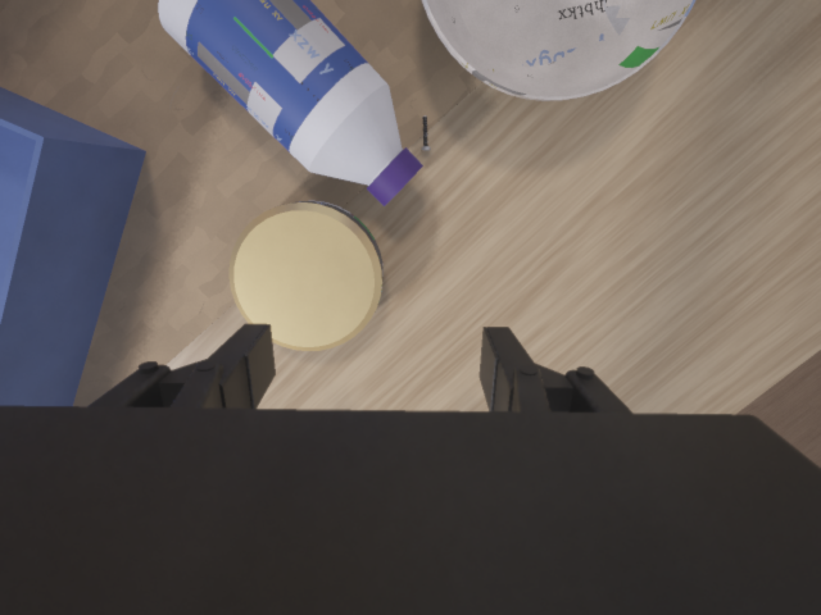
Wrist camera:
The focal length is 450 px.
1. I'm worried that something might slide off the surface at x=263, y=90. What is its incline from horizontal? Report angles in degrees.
approximately 31 degrees
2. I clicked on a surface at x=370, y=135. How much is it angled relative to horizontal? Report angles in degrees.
approximately 35 degrees
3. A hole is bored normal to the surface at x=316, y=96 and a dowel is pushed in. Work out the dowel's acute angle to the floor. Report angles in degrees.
approximately 89 degrees
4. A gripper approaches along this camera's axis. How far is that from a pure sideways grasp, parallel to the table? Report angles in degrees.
approximately 75 degrees
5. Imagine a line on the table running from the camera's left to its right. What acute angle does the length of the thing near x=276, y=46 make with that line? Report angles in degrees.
approximately 45 degrees
